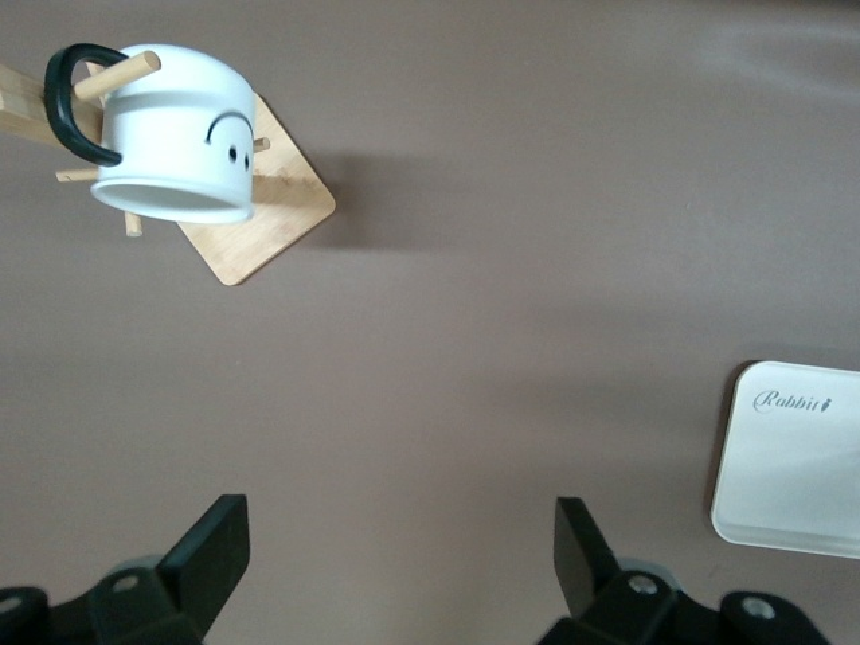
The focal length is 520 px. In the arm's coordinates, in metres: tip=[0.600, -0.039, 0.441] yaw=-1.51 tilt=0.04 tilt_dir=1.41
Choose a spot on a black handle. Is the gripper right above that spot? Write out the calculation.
Black handle: at (58, 74)
Going straight down, the gripper lands at: (439, 351)
Error right in the picture ≈ -0.178 m
Error up in the picture ≈ 0.185 m
Picture right, in the arm's axes = (cos(yaw), sin(yaw)) = (cos(-1.51), sin(-1.51)) = (0.061, -0.998)
Picture up, in the arm's axes = (-sin(yaw), cos(yaw)) = (0.998, 0.061)
Move = error right × picture right + error up × picture up = -0.178 × (0.061, -0.998) + 0.185 × (0.998, 0.061) = (0.174, 0.189) m
Goal = tip + move = (0.600, -0.039) + (0.174, 0.189) = (0.774, 0.150) m
Distance to move = √(0.174² + 0.189²) = 0.257 m
Lined up (within 0.02 m)? 0.257 ≥ 0.02, so no
